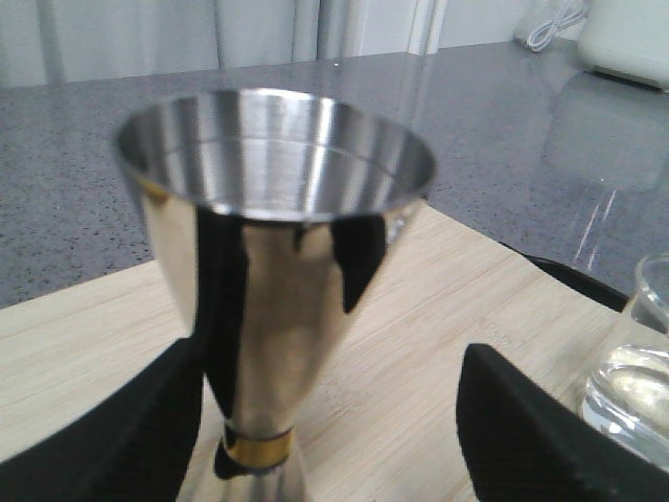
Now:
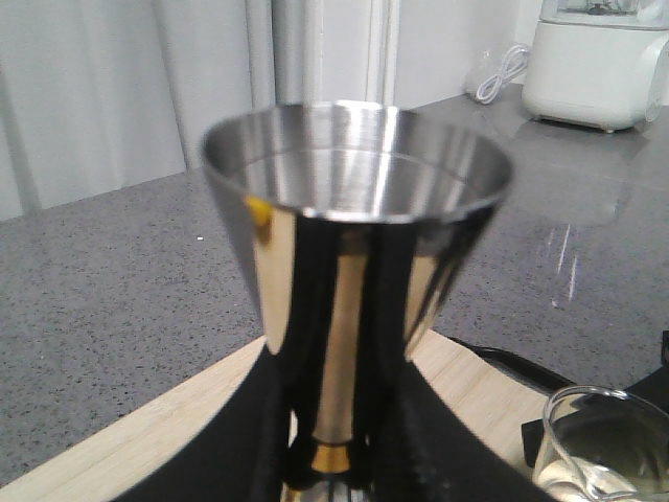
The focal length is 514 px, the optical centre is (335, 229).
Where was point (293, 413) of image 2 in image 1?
on the gripper
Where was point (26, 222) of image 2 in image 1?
[50, 90]
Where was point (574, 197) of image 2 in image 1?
[629, 143]
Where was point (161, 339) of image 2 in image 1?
hidden
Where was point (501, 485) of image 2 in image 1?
on the gripper
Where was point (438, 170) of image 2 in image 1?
moved
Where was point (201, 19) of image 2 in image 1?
out of view
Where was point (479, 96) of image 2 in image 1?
[530, 43]
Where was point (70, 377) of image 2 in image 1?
[87, 228]
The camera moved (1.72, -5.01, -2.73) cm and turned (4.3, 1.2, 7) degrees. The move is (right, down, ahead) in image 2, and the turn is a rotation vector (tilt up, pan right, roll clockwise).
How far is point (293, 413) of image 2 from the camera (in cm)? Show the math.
In image 1: it moves with the camera, so can't triangulate
Estimated depth ≈ 8.3 cm
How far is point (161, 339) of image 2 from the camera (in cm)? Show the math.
In image 1: hidden, so can't triangulate
Estimated depth ≈ 34.4 cm
